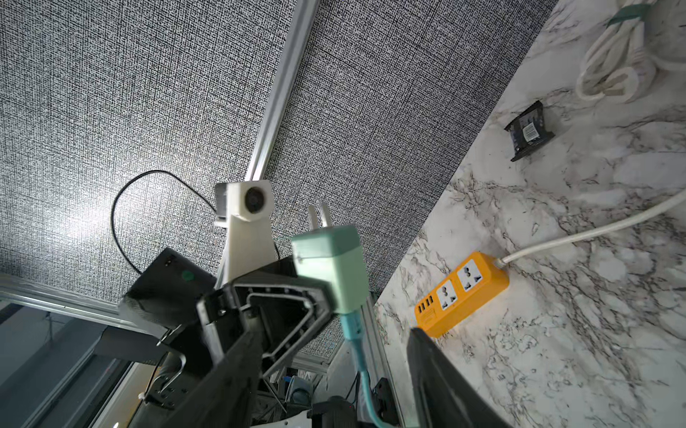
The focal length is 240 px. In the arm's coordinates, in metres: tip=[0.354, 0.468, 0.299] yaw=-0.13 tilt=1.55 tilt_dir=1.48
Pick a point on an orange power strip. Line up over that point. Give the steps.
Orange power strip: at (475, 283)
Going straight down, the gripper lands: below the image
Error right in the image ~ -0.060 m
Error up in the image ~ 0.194 m
Image right, in the arm's axes = (cos(yaw), sin(yaw)) = (cos(-0.13), sin(-0.13)) = (0.992, -0.130)
Image up, in the arm's axes = (-sin(yaw), cos(yaw)) = (0.130, 0.992)
Move = error right * image right + error up * image up = -0.060 * (0.992, -0.130) + 0.194 * (0.130, 0.992) = (-0.034, 0.200) m
Target = tip + move = (0.354, 0.468) + (-0.034, 0.200) = (0.320, 0.668) m
Distance to move = sqrt((-0.034)**2 + 0.200**2) = 0.203 m
Already lined up (within 0.02 m)? 0.203 >= 0.02, so no
